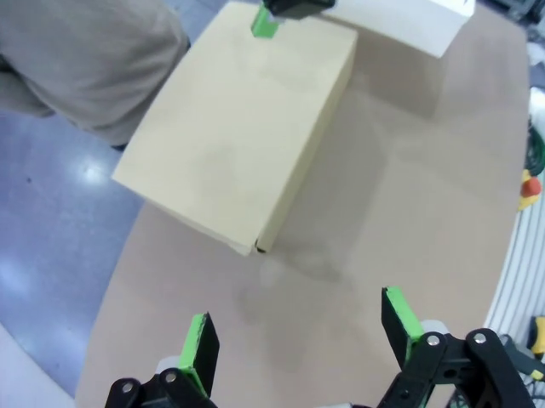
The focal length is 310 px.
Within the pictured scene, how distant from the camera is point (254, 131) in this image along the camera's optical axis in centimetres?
35.9

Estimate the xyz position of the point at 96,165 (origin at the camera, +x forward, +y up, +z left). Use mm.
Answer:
(1452, 300, 987)

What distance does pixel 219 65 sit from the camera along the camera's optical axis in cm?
38.2

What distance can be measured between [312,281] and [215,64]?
341 mm

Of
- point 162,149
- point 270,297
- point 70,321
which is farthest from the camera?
point 70,321

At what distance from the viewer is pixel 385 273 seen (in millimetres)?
436

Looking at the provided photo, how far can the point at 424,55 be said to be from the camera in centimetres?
49.6

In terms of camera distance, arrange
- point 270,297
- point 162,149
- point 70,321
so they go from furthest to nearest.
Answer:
point 70,321 → point 270,297 → point 162,149

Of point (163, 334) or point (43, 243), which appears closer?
point (163, 334)

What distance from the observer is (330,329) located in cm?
42.9

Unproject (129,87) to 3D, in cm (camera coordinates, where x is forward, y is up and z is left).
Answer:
(47.3, 24.0, 26.9)

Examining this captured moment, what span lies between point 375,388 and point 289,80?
461 mm

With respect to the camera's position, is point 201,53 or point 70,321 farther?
point 70,321

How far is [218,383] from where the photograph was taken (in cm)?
42.7

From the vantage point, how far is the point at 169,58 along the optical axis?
0.50 metres

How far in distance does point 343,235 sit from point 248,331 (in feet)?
0.66

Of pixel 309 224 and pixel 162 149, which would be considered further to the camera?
pixel 309 224

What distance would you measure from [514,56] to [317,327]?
2.392ft

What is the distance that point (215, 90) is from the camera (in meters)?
0.37

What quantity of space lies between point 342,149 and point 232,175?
0.681 ft

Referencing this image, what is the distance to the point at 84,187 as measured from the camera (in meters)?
1.44

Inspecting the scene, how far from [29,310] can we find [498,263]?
84.49 inches

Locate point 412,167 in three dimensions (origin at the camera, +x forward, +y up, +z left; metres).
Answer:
(0.460, 0.085, -0.216)
